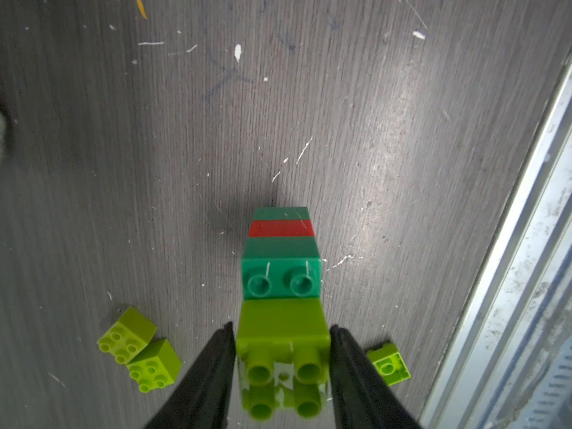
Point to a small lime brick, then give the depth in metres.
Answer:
(387, 364), 0.228 metres

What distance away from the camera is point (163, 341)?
0.226 m

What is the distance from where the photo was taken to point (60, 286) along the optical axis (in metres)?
0.210

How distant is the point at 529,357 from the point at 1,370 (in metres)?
0.514

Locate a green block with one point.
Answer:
[280,256]

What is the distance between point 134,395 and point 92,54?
0.960ft

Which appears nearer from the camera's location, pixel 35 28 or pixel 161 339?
pixel 35 28

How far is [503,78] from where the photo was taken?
16.5cm

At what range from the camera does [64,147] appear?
0.565 feet

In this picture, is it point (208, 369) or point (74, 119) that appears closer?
point (208, 369)

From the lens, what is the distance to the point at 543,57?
162 mm

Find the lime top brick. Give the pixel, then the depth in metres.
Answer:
(280,358), 0.083 metres

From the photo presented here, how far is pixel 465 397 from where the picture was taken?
26.0 cm

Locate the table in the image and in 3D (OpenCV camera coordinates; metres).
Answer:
(111, 147), at (-0.129, -0.046, 0.173)

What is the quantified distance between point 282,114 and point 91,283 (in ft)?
0.695

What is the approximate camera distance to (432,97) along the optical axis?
168mm

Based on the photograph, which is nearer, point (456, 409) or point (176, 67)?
point (176, 67)

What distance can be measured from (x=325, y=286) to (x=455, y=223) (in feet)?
0.369

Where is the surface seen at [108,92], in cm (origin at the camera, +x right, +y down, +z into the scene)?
(-12.3, -7.9, 16.1)

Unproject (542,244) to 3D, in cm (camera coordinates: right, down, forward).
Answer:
(20.5, 2.3, 20.4)

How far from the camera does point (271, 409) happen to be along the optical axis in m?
0.084
